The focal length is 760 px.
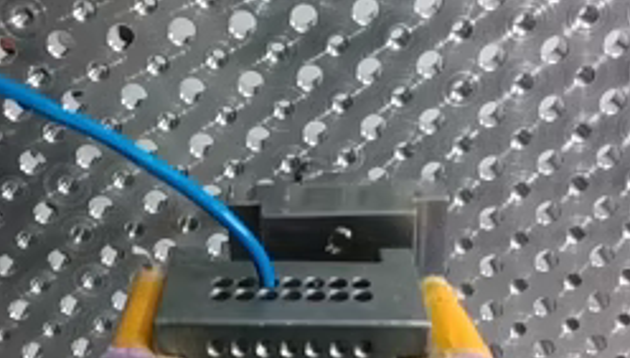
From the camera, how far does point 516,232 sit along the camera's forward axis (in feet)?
0.93

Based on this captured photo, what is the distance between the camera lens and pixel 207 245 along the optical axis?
282 millimetres

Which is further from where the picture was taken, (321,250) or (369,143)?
(369,143)

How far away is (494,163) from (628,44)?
0.190ft

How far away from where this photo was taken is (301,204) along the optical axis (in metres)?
0.14

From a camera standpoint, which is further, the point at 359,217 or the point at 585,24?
the point at 585,24

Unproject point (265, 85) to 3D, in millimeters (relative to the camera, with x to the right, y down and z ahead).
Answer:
(-17, -32, 258)

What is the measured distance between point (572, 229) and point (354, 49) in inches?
4.20

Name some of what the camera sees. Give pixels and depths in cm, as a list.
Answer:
- grey metal connector block (313,338): 11.5 cm
- small grey metal holder (351,224): 13.8 cm
- perforated metal table (565,52): 25.6 cm

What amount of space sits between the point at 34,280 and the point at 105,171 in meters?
0.06

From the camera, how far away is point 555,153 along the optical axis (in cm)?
27.3

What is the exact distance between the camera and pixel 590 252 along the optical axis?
0.29m

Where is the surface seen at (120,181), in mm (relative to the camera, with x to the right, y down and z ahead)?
(-70, 1, 272)

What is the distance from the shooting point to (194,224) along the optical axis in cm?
28.0

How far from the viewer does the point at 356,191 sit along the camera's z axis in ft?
0.47

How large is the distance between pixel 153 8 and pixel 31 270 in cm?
11.2

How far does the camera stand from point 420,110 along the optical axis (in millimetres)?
263

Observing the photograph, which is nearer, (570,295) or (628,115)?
(628,115)
